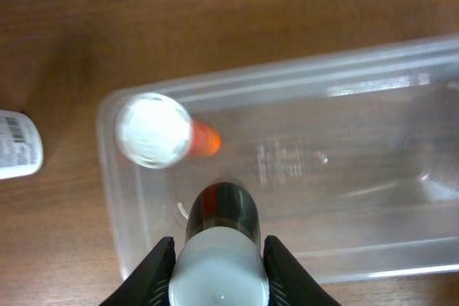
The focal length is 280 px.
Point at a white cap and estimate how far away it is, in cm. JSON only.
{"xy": [218, 279], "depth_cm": 7.6}
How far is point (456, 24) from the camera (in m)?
0.246
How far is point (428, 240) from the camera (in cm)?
25.6
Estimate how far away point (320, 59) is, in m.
0.256
